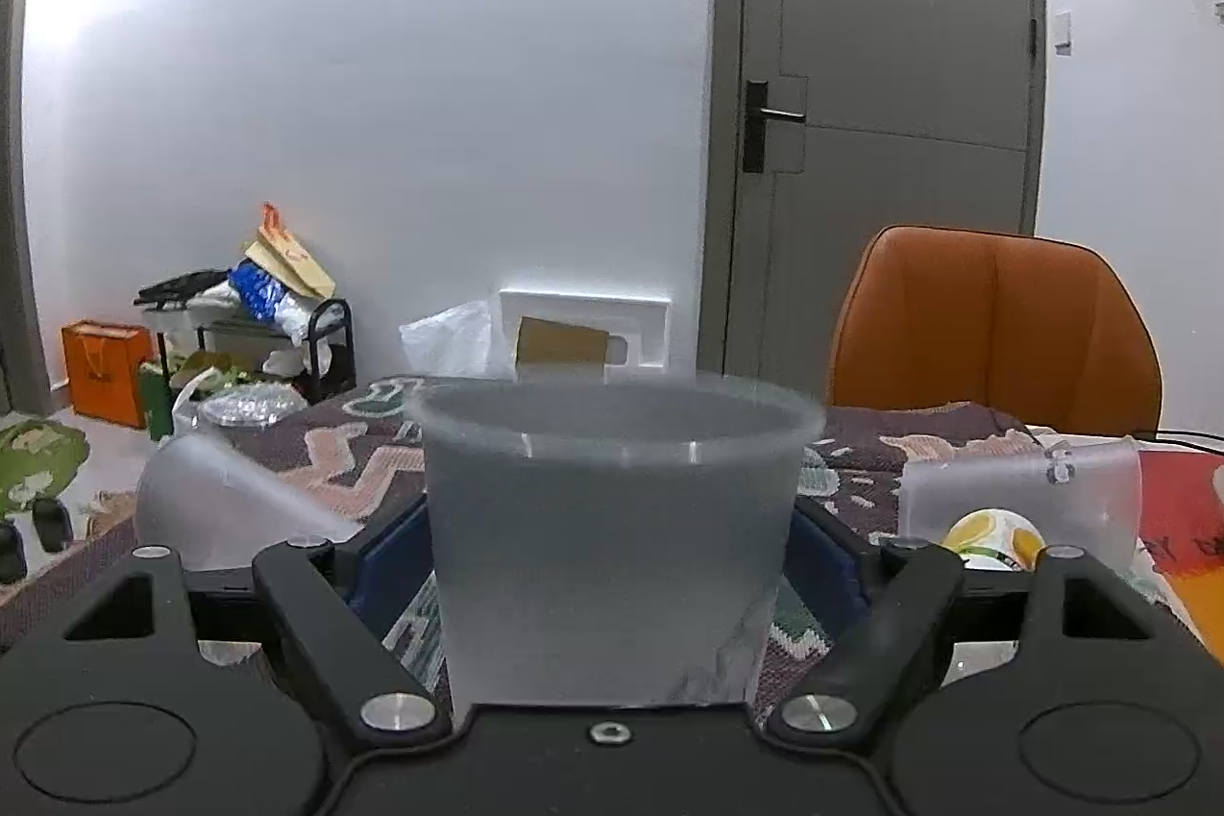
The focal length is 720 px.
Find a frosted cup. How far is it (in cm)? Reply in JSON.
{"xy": [608, 531], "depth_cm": 11.0}
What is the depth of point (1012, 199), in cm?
165.0
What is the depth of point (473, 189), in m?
1.88
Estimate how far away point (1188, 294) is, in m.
0.95
